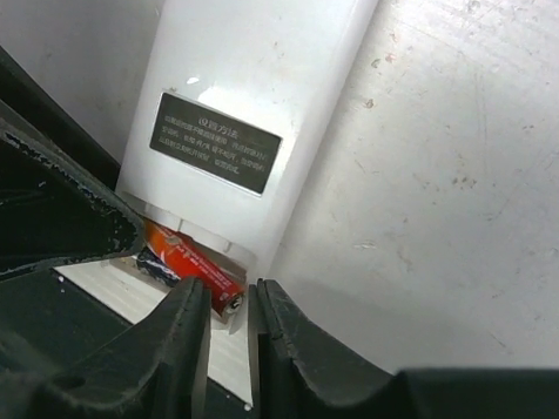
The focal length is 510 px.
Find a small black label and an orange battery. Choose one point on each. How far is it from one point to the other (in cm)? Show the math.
Small black label: pixel (199, 135), depth ≈ 14.4 cm
Orange battery: pixel (181, 256), depth ≈ 15.3 cm
Gap in the image plane ≈ 3.5 cm
Depth gap = 15.3 − 14.4 = 0.9 cm
Distance = √(gap in the image plane² + depth gap²) = √(3.5² + 0.9²) = 3.6 cm
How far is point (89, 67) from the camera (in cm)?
17.1
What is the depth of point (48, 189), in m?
0.133
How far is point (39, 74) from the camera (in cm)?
17.8
